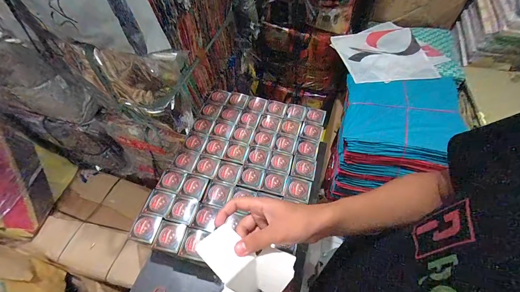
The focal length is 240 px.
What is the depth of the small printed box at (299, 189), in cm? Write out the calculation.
Endpoints: (286, 187), (310, 193)
True size ≈ 6.0 cm
Apparent size = √((310 − 286)² + (193 − 187)²) = 25 px
Distance from the camera = focal length × true size ÷ apparent size = 240 × 6.0 ÷ 25 = 57.6 cm
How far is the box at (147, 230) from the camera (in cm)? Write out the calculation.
Endpoints: (150, 214), (140, 242)
True size ≈ 6.6 cm
Apparent size = √((150 − 140)² + (242 − 214)²) = 30 px
Distance from the camera = focal length × true size ÷ apparent size = 240 × 6.6 ÷ 30 = 52.8 cm
